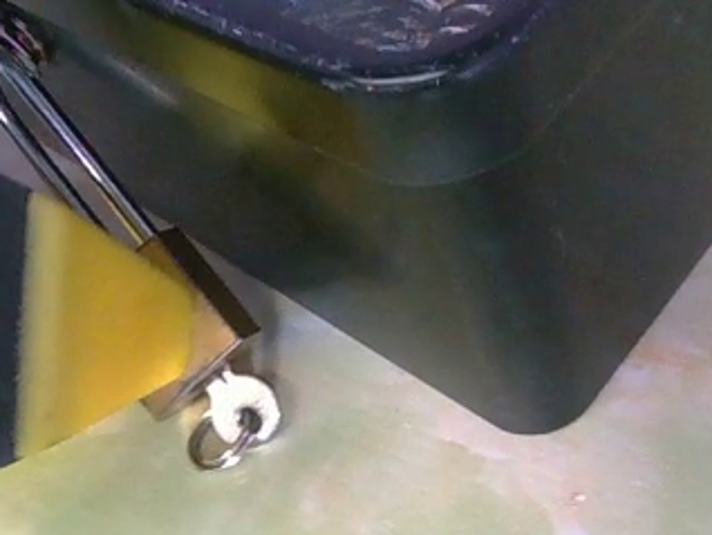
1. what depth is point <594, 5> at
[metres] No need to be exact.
0.10 m or so.
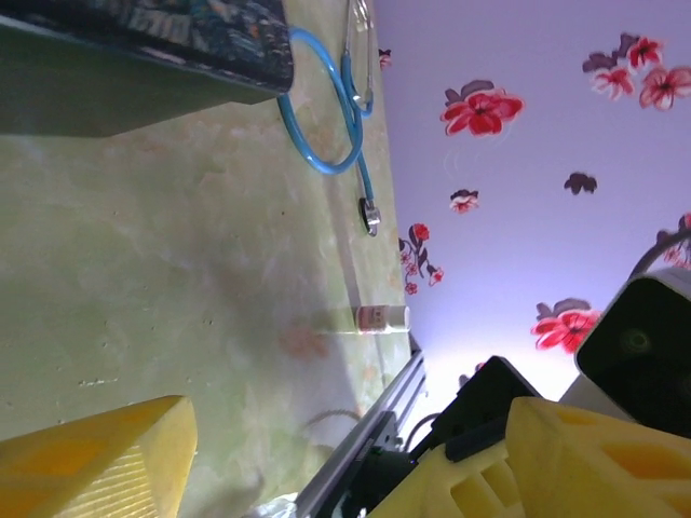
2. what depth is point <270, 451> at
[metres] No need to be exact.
0.27 m or so.
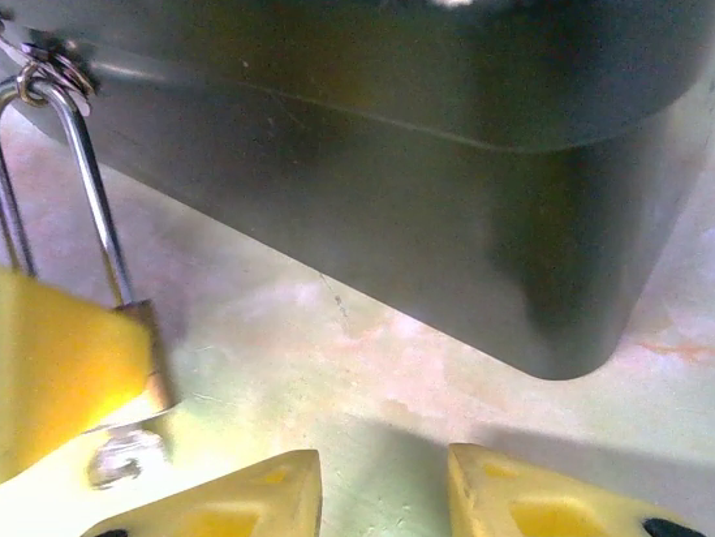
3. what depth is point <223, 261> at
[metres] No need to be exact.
0.15 m or so.
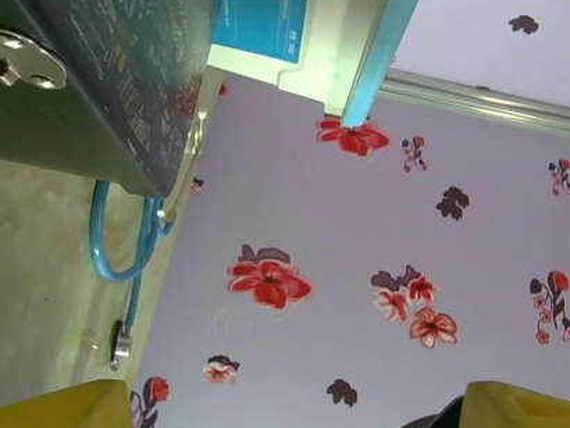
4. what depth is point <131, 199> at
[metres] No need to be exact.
0.48 m or so.
